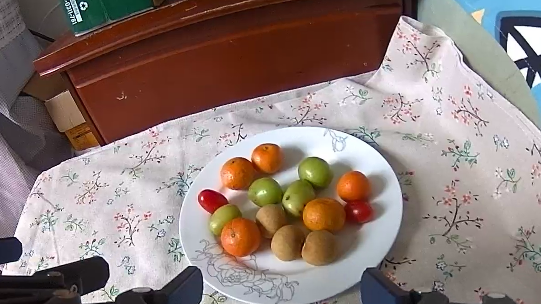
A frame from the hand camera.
The left gripper takes the white plate at [258, 278] and the right gripper takes the small orange at [240, 233], both held across their width. Which gripper is opened further, right arm or left arm?
Left arm.

The matt woven cloth at [499, 214] would end up on which side, right or left, if the picture were turned through 360°?
Right.

Would someone be mistaken to describe the tangerine at [321, 212] as smaller than the white plate at [258, 278]?
No.

